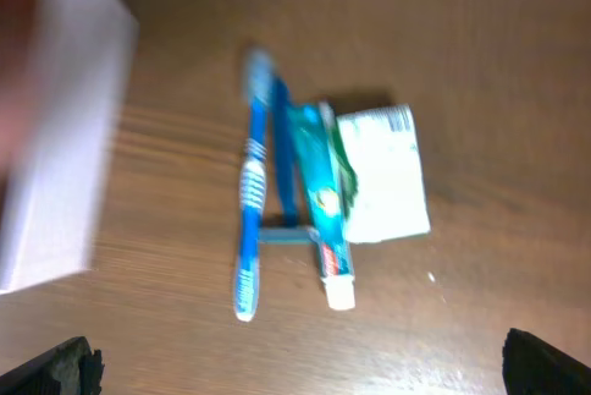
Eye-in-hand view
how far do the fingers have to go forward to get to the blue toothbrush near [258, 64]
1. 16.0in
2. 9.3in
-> 2.
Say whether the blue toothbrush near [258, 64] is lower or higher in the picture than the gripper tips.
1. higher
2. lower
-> 1.
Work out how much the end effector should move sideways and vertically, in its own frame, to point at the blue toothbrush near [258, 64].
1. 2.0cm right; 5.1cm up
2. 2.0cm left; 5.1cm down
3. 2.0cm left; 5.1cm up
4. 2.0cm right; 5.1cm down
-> 3.
